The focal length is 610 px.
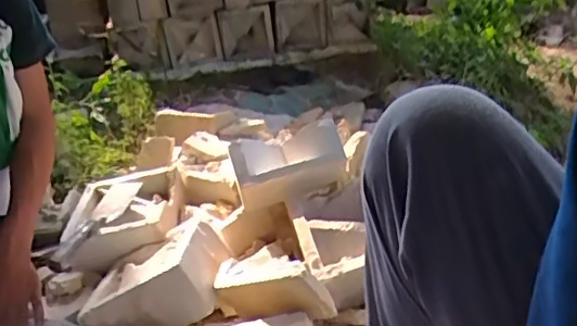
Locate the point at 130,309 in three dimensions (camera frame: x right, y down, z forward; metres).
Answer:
(-0.245, 0.227, 0.954)

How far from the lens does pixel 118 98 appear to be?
2079 millimetres

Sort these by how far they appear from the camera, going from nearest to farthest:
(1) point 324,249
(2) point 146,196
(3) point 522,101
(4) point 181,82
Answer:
(1) point 324,249 < (2) point 146,196 < (3) point 522,101 < (4) point 181,82

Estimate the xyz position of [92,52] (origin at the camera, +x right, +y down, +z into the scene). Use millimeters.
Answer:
(-718, -404, 2250)

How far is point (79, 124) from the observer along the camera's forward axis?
157.9cm

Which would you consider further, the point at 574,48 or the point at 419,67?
the point at 574,48

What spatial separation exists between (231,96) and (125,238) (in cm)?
128.5

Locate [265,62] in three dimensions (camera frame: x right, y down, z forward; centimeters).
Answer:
(-10.7, -45.8, 280.3)

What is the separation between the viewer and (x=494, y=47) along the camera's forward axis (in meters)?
2.072

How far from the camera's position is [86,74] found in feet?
6.919

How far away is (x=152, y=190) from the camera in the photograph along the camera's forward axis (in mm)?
1281

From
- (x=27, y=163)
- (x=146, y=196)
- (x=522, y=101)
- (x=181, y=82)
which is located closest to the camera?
(x=27, y=163)

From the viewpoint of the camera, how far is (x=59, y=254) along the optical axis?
107.9 cm

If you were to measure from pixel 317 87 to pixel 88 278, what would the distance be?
4.512 ft

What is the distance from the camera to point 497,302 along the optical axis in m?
0.455

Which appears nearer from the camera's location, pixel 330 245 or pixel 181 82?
pixel 330 245

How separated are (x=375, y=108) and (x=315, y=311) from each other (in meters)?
1.204

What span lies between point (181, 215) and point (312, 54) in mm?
1676

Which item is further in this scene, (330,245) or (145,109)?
(145,109)

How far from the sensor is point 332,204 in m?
1.124

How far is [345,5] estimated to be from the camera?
270.3cm

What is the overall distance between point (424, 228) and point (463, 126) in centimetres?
8.6

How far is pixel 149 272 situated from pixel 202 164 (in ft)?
1.401
